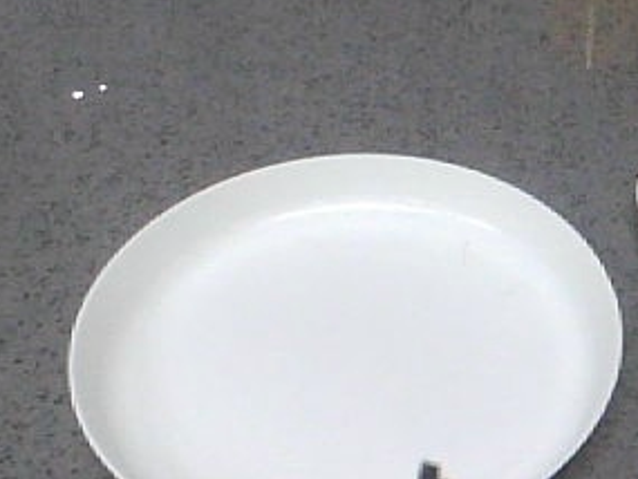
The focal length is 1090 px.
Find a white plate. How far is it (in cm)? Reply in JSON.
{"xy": [325, 327], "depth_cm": 39.5}
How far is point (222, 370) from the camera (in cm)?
38.2
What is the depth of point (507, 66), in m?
0.514
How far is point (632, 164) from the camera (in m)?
0.456
